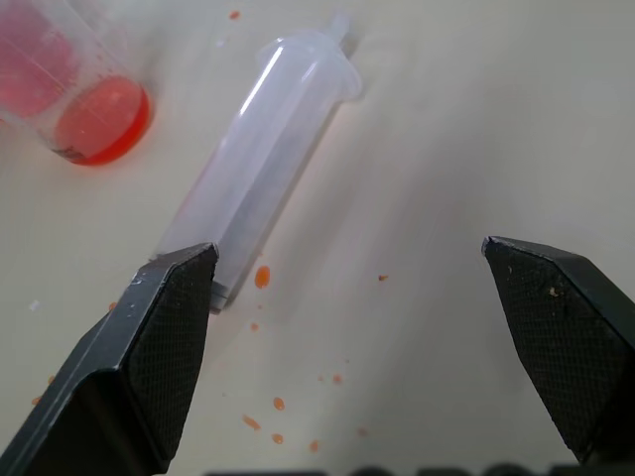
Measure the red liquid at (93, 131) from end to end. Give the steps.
Real span ≈ 5.8 cm
Endpoints: (68, 158), (139, 86)
Apparent span = sqrt((139 - 68)^2 + (158 - 86)^2) = 101 px
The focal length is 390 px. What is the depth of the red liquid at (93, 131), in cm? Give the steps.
Distance from the camera = focal length * real span / apparent span = 390 * 5.8 / 101 = 22.4 cm
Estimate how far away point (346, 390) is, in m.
0.134
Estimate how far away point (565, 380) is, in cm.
7.0
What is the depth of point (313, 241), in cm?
16.2
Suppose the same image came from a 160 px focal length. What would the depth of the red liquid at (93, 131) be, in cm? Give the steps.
Distance from the camera = focal length * real span / apparent span = 160 * 5.8 / 101 = 9.2 cm
